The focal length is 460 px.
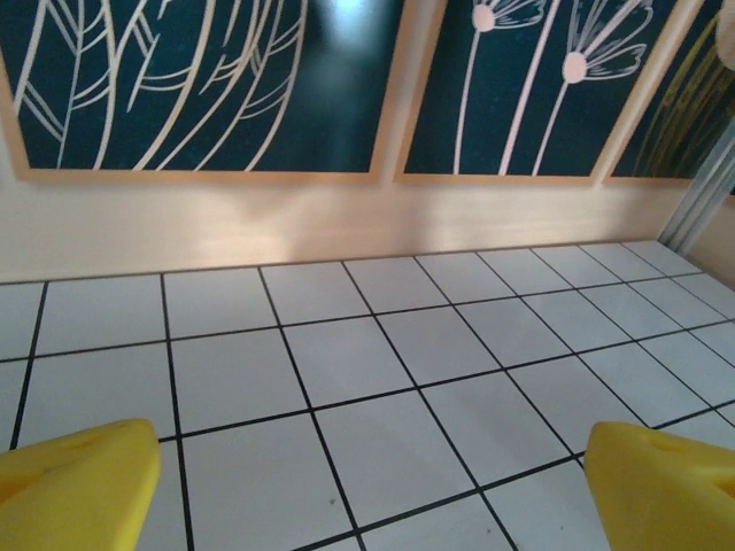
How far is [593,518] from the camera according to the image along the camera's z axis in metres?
0.335

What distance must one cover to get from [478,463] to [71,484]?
337mm

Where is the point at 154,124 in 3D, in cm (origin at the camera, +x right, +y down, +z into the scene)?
(-18.0, -13.1, 38.5)

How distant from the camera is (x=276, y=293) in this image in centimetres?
47.6

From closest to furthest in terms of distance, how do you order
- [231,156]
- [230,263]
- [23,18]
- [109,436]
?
[109,436] < [23,18] < [231,156] < [230,263]

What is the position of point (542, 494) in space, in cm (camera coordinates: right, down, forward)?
(13.5, 16.5, 34.4)

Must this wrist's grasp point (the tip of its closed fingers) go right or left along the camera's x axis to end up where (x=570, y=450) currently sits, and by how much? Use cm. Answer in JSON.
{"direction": "right", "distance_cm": 17.2}

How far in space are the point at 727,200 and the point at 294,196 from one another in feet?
2.370

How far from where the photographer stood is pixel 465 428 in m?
0.381

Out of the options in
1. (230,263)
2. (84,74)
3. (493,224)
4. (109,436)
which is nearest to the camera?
(109,436)

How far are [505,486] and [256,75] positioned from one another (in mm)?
395

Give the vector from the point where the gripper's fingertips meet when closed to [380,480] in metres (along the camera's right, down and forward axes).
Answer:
(0.010, 0.113, 0.234)

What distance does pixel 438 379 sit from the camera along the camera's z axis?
0.421m

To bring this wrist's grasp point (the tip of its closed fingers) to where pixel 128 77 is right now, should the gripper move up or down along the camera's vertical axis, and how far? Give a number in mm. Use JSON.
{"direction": "up", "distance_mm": 194}

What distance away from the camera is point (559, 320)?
536 mm

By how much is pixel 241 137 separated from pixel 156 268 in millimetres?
161

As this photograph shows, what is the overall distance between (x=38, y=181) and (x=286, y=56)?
234 mm

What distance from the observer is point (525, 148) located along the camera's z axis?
22.25 inches

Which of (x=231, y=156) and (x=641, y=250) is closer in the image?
(x=231, y=156)

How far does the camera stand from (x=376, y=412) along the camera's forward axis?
376 millimetres

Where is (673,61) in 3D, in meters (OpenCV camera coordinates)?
(0.395, -0.278, 0.577)

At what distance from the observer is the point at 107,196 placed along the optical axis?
40.4 cm

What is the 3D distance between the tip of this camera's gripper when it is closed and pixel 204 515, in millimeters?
246

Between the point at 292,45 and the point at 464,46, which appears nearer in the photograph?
the point at 292,45

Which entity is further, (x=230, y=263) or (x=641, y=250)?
(x=641, y=250)

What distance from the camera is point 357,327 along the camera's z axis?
45.7 centimetres

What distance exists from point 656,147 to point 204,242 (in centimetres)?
64.6
